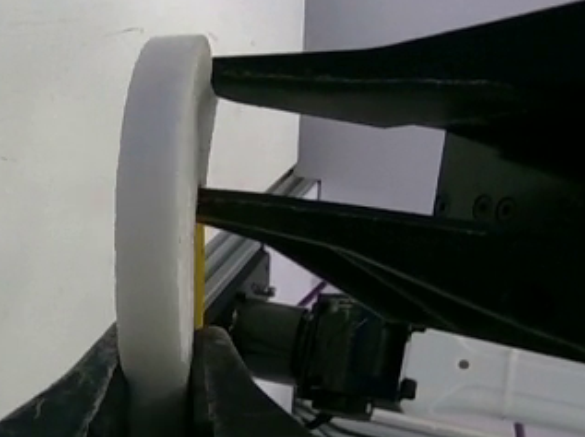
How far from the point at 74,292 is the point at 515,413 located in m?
0.311

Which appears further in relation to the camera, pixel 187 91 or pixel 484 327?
pixel 484 327

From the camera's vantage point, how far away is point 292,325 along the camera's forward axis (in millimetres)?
546

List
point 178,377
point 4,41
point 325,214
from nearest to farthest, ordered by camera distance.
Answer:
point 178,377 → point 325,214 → point 4,41

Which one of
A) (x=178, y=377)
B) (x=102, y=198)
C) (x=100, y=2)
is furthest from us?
(x=102, y=198)

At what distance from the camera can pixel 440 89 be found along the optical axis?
0.484 feet

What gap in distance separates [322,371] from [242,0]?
26.7 cm

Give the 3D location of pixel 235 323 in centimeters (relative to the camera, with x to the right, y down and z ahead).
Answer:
(-4.5, 8.1, 55.5)

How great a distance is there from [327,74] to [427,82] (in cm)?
2.0

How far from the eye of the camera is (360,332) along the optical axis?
20.10 inches

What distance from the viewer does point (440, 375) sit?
0.504 metres

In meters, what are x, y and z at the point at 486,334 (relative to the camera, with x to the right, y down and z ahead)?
(0.044, 0.027, 0.173)

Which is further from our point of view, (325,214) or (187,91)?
(325,214)

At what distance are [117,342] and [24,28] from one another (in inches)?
7.73

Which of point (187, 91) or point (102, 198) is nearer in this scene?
point (187, 91)

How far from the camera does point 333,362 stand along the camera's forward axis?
0.512 m

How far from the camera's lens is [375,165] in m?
0.804

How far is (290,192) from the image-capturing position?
0.765m

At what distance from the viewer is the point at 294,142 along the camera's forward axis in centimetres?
71.8

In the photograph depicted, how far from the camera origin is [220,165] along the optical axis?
1.701 feet

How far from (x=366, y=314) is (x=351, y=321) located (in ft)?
0.038

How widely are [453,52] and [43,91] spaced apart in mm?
202

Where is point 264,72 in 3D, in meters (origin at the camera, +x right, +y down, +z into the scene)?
(-0.006, -0.030, 0.154)
